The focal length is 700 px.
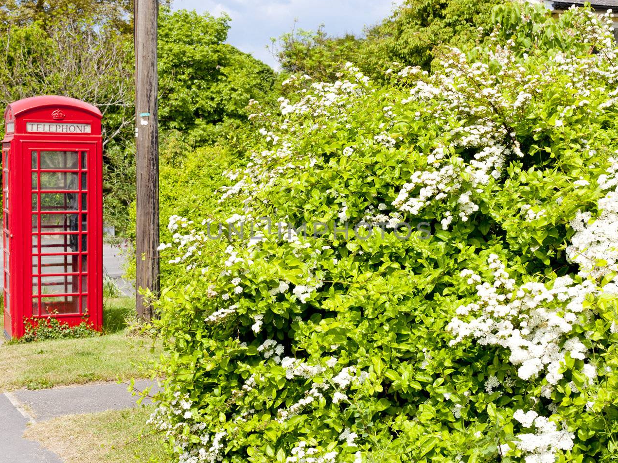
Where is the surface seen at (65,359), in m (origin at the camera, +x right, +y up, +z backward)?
(-2.60, -1.36, -7.55)

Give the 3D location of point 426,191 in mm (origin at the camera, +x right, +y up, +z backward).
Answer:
(603, 205, -3618)

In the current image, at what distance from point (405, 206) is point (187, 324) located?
1.35 meters

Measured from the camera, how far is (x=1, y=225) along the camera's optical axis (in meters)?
28.4

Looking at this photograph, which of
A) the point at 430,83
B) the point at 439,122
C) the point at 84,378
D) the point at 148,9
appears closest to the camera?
the point at 439,122

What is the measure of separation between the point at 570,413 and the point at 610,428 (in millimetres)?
152

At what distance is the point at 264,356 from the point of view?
3.78 meters

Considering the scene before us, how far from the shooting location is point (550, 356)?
2923mm

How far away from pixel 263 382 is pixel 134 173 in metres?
11.5

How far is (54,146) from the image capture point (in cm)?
848

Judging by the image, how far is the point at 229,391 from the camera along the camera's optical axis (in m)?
3.84

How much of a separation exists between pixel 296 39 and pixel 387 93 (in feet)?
89.8

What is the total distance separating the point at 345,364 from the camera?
3.47 m

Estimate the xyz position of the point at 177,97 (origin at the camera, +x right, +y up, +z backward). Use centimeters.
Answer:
(-501, 508, -2682)

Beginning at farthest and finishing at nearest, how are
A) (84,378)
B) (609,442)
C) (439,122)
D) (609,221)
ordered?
(84,378)
(439,122)
(609,221)
(609,442)

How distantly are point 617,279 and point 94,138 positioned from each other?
7074 millimetres

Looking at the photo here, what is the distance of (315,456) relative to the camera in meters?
3.27

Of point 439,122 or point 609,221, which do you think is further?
point 439,122

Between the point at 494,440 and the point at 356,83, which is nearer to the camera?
the point at 494,440

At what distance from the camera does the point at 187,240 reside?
4.28 meters

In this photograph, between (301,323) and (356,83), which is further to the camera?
(356,83)

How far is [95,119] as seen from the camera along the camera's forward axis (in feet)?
28.4

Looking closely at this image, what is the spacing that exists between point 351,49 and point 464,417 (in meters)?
31.1
